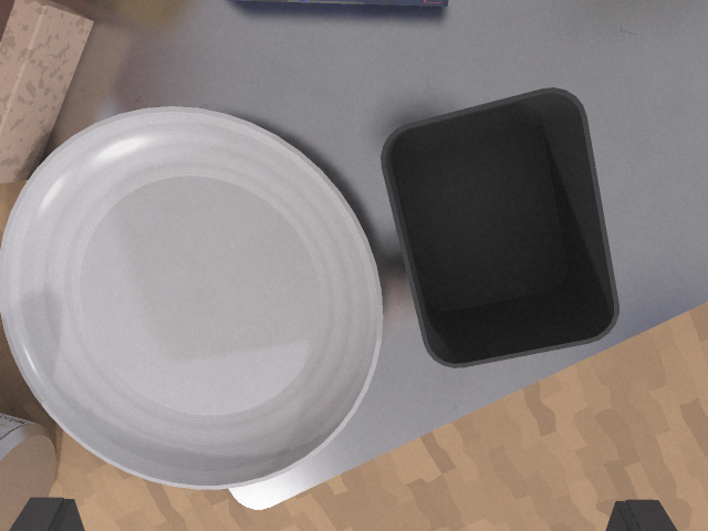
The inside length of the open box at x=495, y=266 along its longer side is 0.076 m.
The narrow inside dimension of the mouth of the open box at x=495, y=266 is 0.058 m.
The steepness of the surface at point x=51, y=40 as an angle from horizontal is 90°.
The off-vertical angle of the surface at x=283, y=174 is 64°.
